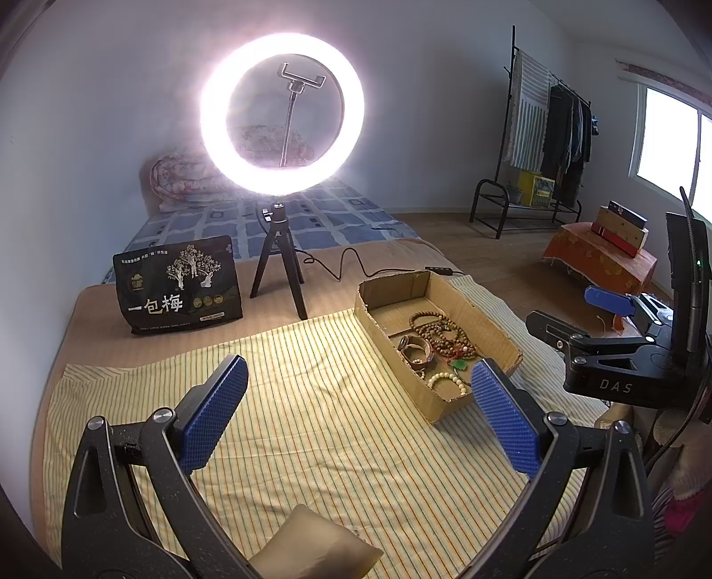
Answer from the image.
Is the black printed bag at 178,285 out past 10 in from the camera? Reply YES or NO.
YES
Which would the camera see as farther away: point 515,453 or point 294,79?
Point 294,79
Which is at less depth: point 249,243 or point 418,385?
Point 418,385
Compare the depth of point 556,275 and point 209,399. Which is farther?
Point 556,275
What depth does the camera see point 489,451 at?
10.8 in
